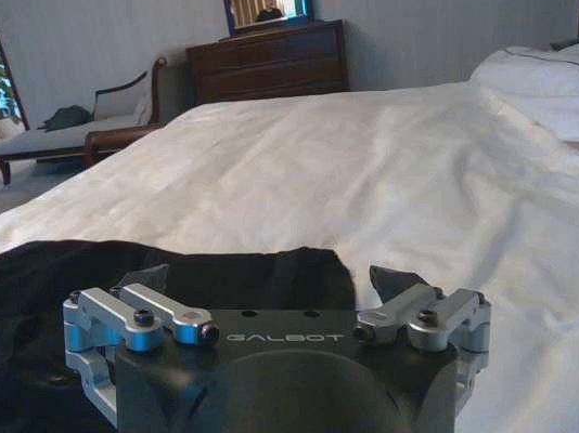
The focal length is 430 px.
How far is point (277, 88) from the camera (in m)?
3.110
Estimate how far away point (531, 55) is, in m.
1.104
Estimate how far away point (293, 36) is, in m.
2.960
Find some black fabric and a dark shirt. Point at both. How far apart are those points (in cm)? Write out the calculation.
Black fabric: at (71, 116), depth: about 384.3 cm
Dark shirt: at (266, 15), depth: about 340.0 cm
Difference across the image: about 190.6 cm
Depth difference = 384.3 - 340.0 = 44.3 cm
Straight-line distance = sqrt(difference across the image^2 + depth difference^2) = sqrt(190.6^2 + 44.3^2) = 195.7 cm
